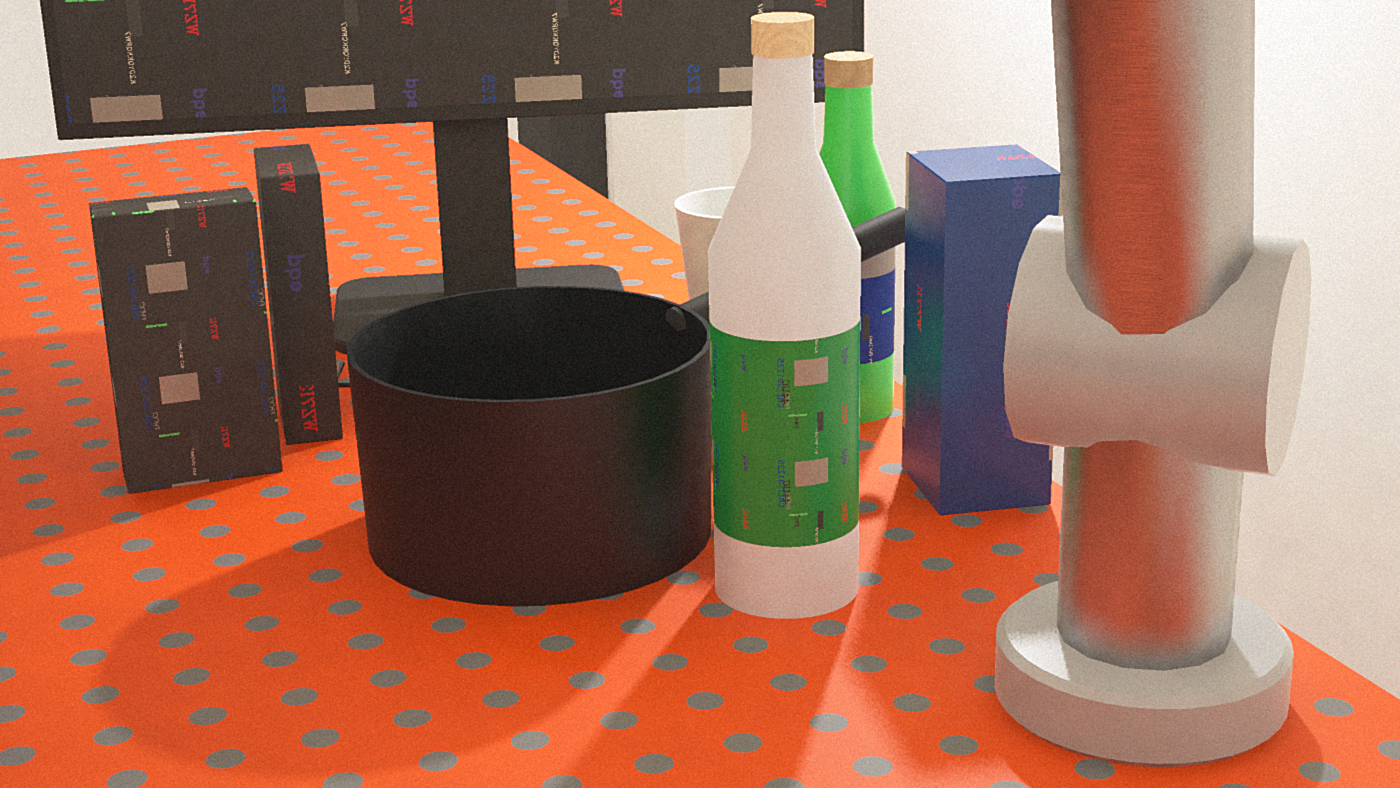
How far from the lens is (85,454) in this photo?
128.2 cm

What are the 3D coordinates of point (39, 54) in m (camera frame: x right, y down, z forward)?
(-1.108, -0.569, 3.411)

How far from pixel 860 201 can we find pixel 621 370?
186 mm

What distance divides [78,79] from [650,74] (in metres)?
0.41

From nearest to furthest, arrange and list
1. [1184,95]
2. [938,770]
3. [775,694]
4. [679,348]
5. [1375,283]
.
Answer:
[1184,95] → [938,770] → [775,694] → [679,348] → [1375,283]

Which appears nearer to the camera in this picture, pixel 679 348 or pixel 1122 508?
pixel 1122 508

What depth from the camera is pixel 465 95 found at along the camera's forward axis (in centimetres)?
147.8

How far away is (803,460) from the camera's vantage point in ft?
3.33

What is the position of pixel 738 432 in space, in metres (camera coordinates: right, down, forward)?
(0.019, 0.019, 1.017)

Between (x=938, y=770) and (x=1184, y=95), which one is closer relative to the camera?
(x=1184, y=95)

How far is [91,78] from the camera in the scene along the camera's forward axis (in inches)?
56.64

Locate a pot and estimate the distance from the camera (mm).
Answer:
(544,461), 1034 mm

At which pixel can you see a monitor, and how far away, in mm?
(414, 81), 1470 mm

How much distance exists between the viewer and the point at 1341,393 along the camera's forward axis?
4.762ft

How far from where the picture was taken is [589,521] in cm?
105.2

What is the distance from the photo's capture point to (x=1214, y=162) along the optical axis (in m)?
0.80

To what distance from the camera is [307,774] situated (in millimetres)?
907

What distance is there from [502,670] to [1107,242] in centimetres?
36.9

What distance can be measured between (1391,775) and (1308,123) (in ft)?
2.20
